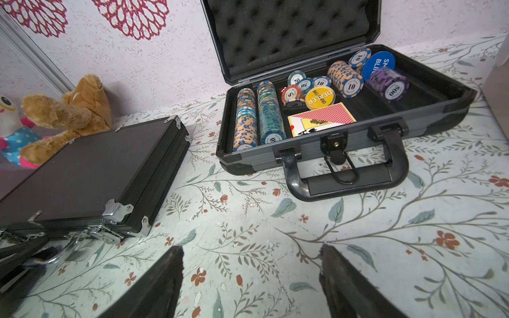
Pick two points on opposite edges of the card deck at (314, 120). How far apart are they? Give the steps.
Real size ≈ 9.1 cm
Endpoints: (290, 127), (349, 112)
Apparent size = √((349 − 290)² + (127 − 112)²) = 61 px
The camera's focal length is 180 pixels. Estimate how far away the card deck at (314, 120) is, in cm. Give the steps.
Depth = focal length × real size ÷ apparent size = 180 × 9.1 ÷ 61 = 26.9 cm
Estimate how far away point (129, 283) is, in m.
0.215
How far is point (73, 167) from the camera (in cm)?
32.6
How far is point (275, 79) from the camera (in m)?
0.390
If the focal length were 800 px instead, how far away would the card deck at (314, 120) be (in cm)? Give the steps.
Depth = focal length × real size ÷ apparent size = 800 × 9.1 ÷ 61 = 119.3 cm
